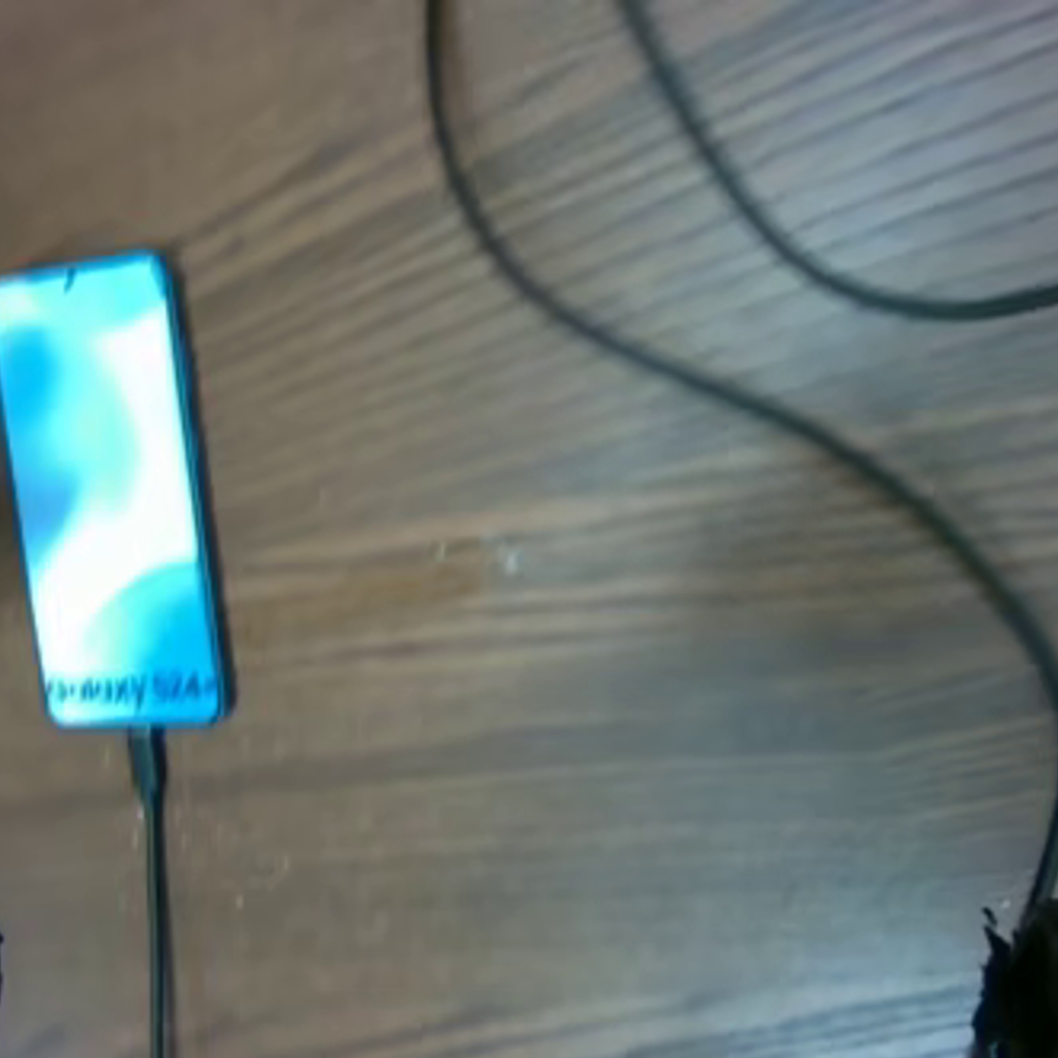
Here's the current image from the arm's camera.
Suppose the lens faces north horizontally: is the phone more to the east or west of the image centre? -> west
If the robot turned its wrist camera as little as possible so that the phone just slipped out of view, would it turn left or right? -> right
